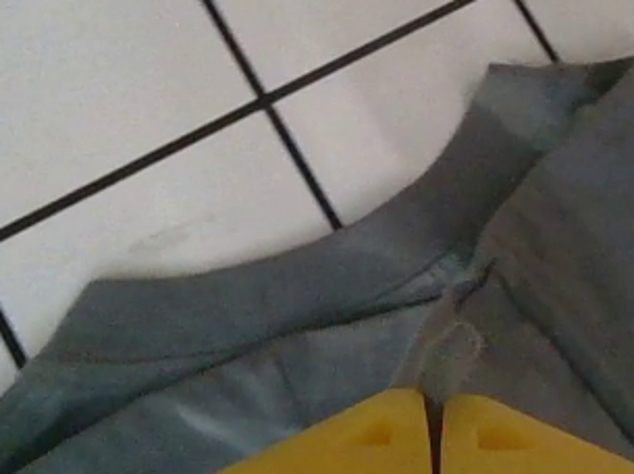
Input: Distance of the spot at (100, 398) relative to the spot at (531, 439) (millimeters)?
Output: 185 millimeters
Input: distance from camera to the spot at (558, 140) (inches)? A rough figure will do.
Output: 11 inches
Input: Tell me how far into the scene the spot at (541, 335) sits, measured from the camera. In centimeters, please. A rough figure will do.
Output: 27 centimeters
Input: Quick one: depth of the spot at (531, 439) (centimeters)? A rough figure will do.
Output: 8 centimeters
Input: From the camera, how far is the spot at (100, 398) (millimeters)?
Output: 245 millimeters
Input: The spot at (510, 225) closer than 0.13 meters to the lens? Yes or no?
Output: no
